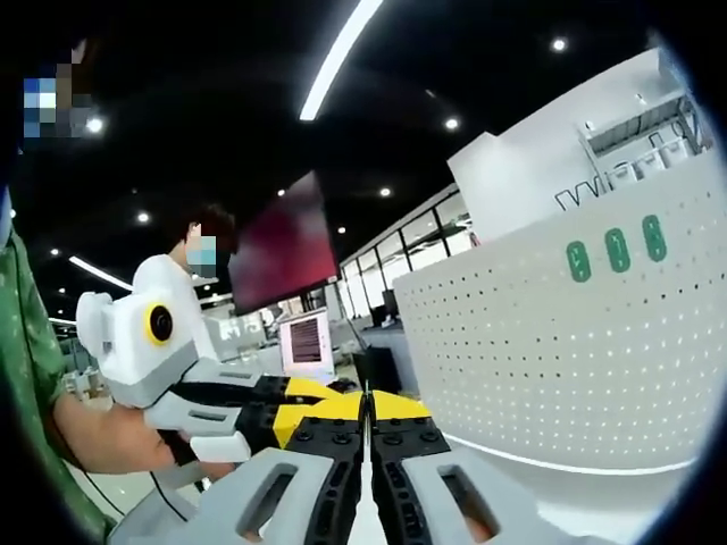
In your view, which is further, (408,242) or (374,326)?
(408,242)

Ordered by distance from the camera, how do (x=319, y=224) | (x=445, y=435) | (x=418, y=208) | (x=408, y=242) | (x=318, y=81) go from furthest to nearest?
(x=408, y=242), (x=418, y=208), (x=318, y=81), (x=319, y=224), (x=445, y=435)

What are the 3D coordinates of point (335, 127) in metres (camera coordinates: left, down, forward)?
(0.351, -1.704, 2.254)

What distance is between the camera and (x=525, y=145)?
74.71 inches

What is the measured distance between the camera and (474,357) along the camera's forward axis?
1.132 feet

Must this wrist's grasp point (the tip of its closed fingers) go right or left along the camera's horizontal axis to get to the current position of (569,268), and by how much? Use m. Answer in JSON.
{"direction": "right", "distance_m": 0.213}

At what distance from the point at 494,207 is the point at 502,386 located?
2619 mm

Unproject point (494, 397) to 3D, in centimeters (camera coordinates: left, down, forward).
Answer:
(-20.3, 18.7, 31.2)

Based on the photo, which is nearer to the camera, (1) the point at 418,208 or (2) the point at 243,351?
(1) the point at 418,208

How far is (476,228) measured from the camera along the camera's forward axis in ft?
8.530

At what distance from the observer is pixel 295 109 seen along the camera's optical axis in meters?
1.819

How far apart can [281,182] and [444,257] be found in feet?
9.497

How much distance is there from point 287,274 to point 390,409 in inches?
28.08

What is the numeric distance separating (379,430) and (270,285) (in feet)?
2.629

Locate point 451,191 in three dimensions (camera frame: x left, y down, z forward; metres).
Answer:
(-1.373, -1.469, 3.558)

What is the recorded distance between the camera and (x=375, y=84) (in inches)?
69.39

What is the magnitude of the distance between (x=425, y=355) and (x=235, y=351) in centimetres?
586.5

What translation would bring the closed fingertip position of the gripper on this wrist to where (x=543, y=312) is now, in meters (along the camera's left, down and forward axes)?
(-0.204, -0.017, 0.106)

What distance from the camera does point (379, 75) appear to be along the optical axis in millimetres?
1651

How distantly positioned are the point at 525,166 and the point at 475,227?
98.4 cm

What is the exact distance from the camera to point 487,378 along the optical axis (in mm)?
323

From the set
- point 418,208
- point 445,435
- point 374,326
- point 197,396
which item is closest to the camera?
point 197,396

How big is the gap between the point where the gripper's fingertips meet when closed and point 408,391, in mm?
2576

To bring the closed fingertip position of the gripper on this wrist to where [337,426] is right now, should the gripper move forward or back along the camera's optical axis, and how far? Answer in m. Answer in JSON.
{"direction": "back", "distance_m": 0.054}

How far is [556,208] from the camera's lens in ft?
5.968

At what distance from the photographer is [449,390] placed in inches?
15.95

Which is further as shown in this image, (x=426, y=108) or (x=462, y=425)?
(x=426, y=108)
